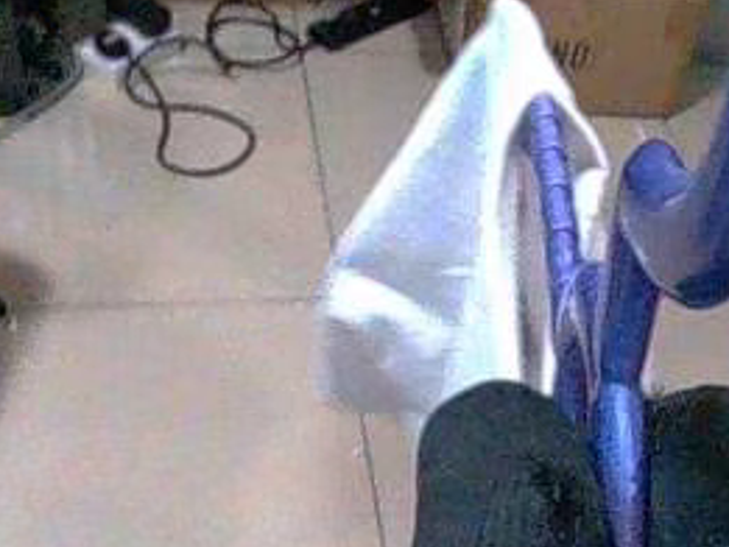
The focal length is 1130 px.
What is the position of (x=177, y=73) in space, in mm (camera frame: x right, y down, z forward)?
(-244, -264, 1590)

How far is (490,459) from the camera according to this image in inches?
3.10

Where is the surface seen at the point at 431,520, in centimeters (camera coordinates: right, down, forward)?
(0.5, 1.7, 7.6)

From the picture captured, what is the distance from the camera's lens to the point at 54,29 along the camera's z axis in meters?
1.568

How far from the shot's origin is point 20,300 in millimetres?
1272

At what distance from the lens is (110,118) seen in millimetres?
1512

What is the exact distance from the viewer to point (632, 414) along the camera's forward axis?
0.083m

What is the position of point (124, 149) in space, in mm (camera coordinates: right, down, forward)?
(-289, -150, 1464)

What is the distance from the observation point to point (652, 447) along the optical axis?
3.19 inches

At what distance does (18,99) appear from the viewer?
151.2cm

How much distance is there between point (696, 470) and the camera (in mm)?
75

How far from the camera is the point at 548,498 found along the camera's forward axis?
0.074 meters
